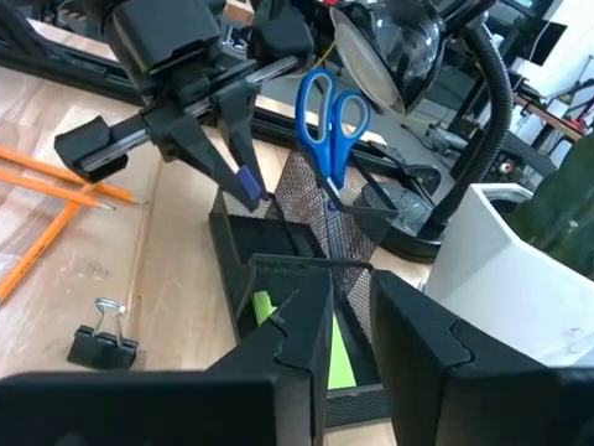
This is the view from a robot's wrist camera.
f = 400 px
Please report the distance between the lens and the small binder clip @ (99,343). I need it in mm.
Somewhere near 222 mm.

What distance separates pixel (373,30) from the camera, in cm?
Somewhere near 35.3 cm.

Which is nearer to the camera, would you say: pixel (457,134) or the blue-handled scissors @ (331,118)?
The blue-handled scissors @ (331,118) is closer.

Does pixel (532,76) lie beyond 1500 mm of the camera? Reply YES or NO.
YES

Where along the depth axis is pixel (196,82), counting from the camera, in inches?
10.2 in.

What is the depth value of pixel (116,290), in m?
Depth: 0.274 m.

